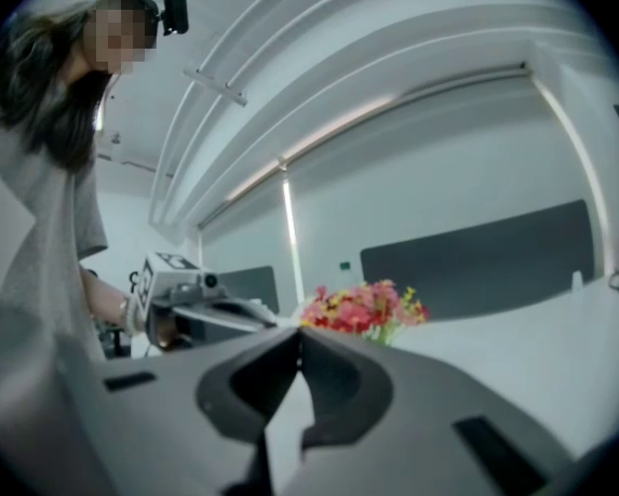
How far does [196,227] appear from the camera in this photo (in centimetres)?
217.5

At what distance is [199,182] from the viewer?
4.840 feet

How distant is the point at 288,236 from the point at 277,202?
0.287 meters

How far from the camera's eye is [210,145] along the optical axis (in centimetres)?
113.9

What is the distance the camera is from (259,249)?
1281mm

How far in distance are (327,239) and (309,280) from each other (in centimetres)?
27.8

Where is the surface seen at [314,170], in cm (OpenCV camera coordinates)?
(3.9, -49.4, 97.9)

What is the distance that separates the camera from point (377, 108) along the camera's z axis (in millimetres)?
702

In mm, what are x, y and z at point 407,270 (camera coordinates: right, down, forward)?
(286, 65, 436)

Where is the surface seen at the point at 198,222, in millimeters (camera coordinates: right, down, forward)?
(-1644, -393, 2089)

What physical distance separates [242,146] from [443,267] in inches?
57.36

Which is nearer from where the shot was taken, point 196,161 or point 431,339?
point 431,339

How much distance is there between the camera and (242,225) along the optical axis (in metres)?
1.437

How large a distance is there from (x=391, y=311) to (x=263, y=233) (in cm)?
118.4

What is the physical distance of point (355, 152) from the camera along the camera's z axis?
2.693ft

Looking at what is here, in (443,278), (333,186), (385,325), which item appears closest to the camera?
(385,325)

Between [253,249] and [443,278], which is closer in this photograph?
[443,278]

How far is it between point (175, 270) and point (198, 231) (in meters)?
2.577

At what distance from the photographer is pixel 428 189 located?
0.625 metres

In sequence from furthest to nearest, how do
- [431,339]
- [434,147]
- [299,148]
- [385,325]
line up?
1. [299,148]
2. [434,147]
3. [431,339]
4. [385,325]

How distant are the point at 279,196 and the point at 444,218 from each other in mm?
1017

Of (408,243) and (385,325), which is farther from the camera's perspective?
(408,243)

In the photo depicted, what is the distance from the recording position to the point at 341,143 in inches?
34.22
